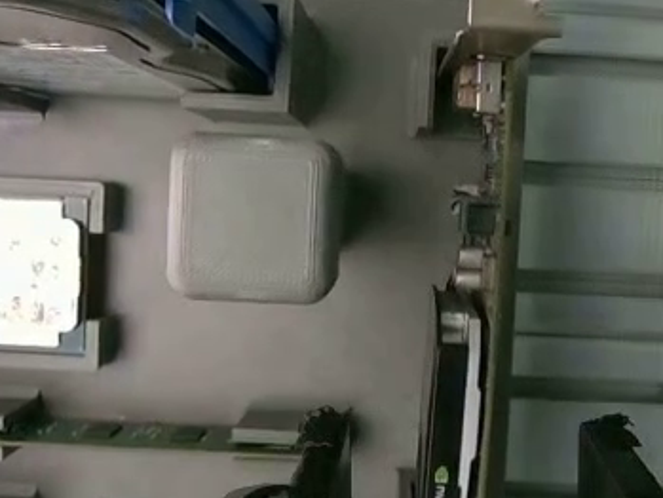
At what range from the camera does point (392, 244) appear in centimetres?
26.9

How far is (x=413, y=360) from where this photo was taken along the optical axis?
272 millimetres

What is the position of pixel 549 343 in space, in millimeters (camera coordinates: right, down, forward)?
(81, 35, 272)

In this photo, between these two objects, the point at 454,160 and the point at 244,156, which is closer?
the point at 244,156

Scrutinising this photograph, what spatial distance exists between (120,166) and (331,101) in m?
0.079

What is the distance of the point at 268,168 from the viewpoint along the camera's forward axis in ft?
0.424

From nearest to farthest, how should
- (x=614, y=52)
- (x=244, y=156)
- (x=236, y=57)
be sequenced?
(x=244, y=156)
(x=236, y=57)
(x=614, y=52)

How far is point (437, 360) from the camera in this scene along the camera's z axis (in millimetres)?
195

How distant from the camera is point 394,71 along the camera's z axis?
26.5cm

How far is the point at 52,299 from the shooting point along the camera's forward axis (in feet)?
0.875

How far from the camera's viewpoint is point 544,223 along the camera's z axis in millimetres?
268

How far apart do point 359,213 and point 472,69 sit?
85mm

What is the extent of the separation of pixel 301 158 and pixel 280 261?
0.059 feet

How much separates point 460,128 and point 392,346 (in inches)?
3.24

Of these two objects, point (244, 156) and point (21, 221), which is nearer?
point (244, 156)

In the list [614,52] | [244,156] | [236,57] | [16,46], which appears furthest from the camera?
[614,52]

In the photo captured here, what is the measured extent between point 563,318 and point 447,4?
0.122 metres

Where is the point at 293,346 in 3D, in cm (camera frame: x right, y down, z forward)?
(-1.3, 3.5, 27.6)

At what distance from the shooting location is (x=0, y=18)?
0.140 metres

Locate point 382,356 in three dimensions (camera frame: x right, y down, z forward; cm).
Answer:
(1.9, 3.9, 27.3)

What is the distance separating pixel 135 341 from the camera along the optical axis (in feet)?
0.920

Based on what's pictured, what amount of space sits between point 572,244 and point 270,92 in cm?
12.1
